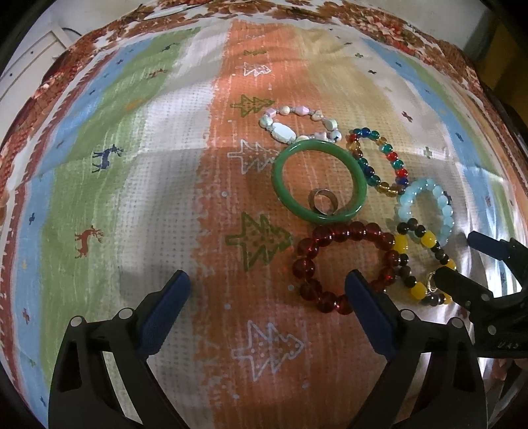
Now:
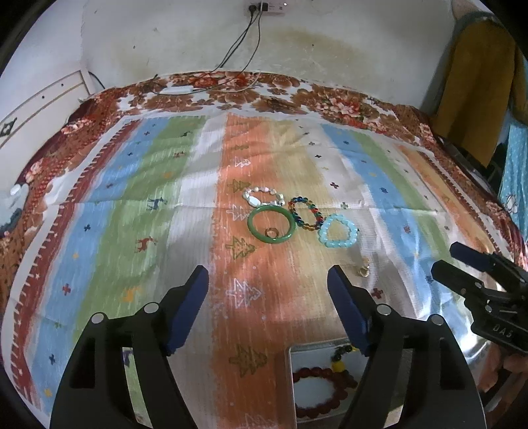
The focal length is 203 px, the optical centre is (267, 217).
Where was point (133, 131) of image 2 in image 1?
[105, 65]
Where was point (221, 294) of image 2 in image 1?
[223, 359]
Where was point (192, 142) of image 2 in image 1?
[177, 55]
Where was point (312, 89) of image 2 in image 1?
[342, 4]
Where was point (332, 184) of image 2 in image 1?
[404, 114]
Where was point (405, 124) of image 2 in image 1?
[451, 62]
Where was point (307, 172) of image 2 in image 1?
[365, 92]
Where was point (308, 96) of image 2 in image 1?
[338, 10]
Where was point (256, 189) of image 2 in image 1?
[285, 109]
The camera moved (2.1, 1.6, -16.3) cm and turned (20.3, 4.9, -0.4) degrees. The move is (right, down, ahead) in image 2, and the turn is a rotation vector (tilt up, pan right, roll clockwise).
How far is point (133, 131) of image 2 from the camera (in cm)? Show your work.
Match in image 1: (105, 65)
Lens distortion: too large to triangulate
Estimated depth ≈ 46.7 cm
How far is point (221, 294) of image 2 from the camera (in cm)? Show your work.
Match in image 1: (223, 359)
Lens distortion: too large to triangulate
Estimated depth ≈ 22.2 cm
